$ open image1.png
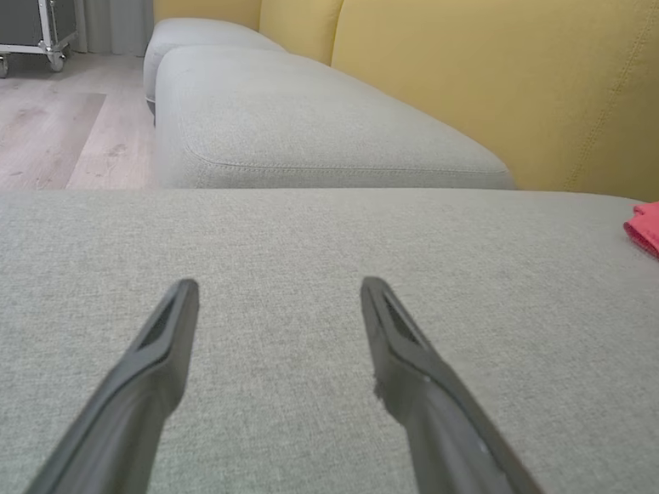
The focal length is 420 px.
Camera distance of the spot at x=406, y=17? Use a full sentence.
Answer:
From where the picture was taken, the spot at x=406, y=17 is about 1096 mm away.
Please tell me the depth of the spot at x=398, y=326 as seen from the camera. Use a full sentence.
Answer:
In this image, the depth of the spot at x=398, y=326 is roughly 92 mm.
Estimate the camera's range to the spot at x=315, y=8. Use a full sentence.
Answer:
The spot at x=315, y=8 has a depth from the camera of 1648 mm.
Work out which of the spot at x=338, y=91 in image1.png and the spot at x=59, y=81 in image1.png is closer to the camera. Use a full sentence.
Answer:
Out of the spot at x=338, y=91 in image1.png and the spot at x=59, y=81 in image1.png, closest to the camera is the spot at x=338, y=91 in image1.png.
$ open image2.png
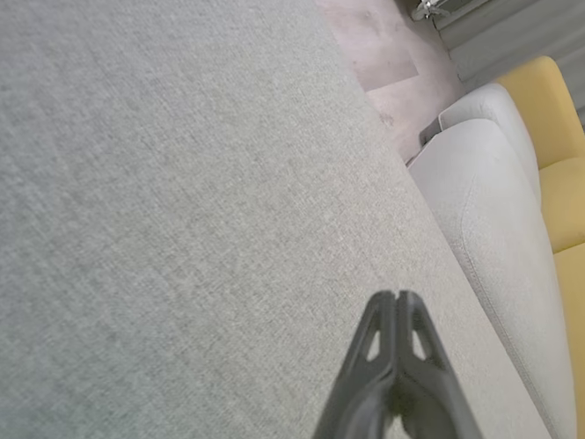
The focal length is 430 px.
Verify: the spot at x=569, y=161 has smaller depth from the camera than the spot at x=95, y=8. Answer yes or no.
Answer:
no
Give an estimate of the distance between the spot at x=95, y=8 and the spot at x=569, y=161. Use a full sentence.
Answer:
The distance separating the spot at x=95, y=8 and the spot at x=569, y=161 is roughly 2748 mm.
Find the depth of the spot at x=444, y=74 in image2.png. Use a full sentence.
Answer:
Along the camera's viewing axis, the spot at x=444, y=74 in image2.png is 2844 mm out.
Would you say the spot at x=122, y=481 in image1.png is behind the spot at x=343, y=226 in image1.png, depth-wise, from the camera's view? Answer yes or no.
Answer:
no
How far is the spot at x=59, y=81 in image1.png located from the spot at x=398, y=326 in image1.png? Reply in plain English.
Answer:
Straight-line distance, the spot at x=59, y=81 in image1.png to the spot at x=398, y=326 in image1.png: 2610 mm.
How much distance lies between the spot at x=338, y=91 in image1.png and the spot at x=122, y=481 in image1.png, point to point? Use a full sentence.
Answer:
The straight-line distance between the spot at x=338, y=91 in image1.png and the spot at x=122, y=481 in image1.png is 882 mm.
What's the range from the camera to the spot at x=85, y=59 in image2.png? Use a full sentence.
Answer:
The photo places the spot at x=85, y=59 in image2.png at a depth of 170 mm.
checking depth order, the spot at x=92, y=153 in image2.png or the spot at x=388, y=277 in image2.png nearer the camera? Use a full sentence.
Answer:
In the comparison between the spot at x=92, y=153 in image2.png and the spot at x=388, y=277 in image2.png, the closer to the camera is the spot at x=92, y=153 in image2.png.
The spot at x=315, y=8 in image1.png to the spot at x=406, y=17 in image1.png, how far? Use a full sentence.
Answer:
A string stretched from the spot at x=315, y=8 in image1.png to the spot at x=406, y=17 in image1.png would measure 702 mm.
